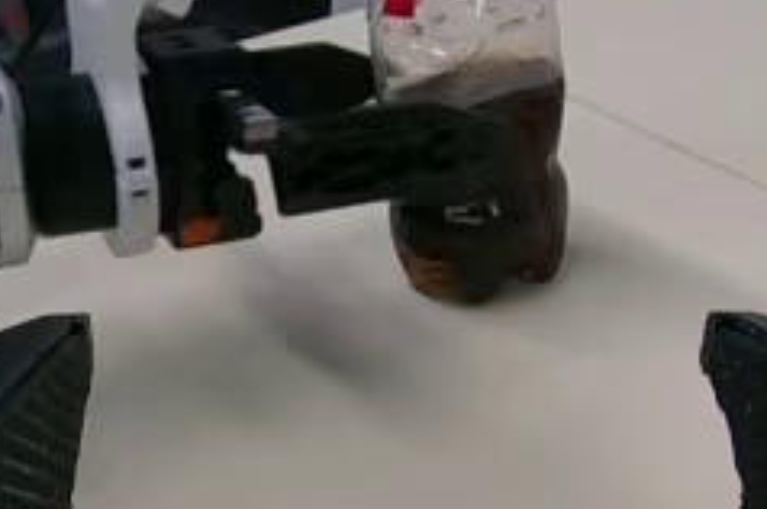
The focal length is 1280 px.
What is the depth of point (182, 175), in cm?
36.6
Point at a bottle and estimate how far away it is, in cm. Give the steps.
Pixel: (468, 4)
Edge pixels: (377, 76), (560, 57)
Apparent span = √((560 − 377)² + (76 − 57)²) = 184 px
Physical span ≈ 5.9 cm
Distance from the camera = focal length × physical span ÷ apparent span = 1280 × 5.9 ÷ 184 = 41.0 cm
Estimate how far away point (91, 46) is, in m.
0.353
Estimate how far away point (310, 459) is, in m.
0.366
